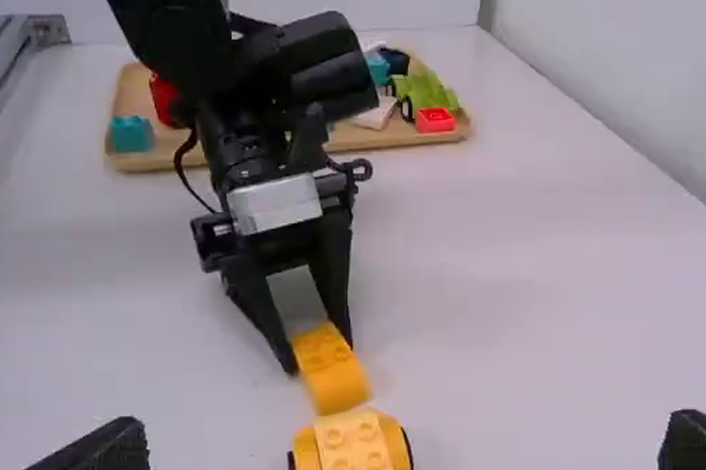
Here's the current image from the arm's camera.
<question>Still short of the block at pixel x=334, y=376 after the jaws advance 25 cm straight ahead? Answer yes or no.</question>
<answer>no</answer>
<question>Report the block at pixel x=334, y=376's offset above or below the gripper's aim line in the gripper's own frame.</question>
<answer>down: 13.4 cm</answer>
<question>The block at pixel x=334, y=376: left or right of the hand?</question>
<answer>left</answer>
